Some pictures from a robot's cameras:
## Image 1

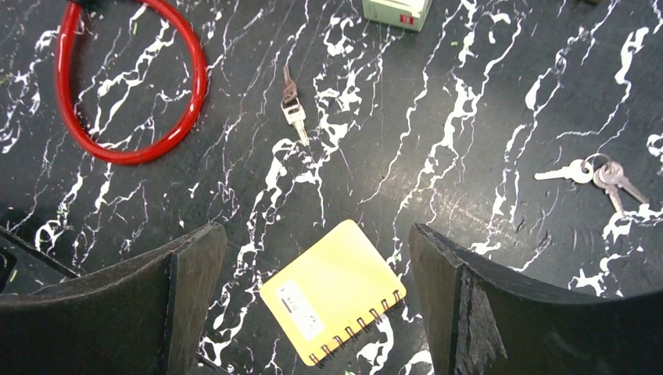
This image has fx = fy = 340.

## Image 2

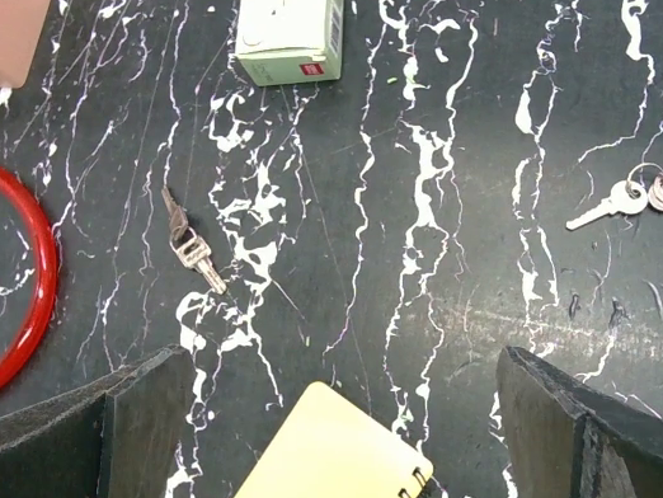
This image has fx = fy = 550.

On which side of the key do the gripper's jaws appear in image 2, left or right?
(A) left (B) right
B

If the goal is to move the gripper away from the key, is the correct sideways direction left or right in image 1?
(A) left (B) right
A

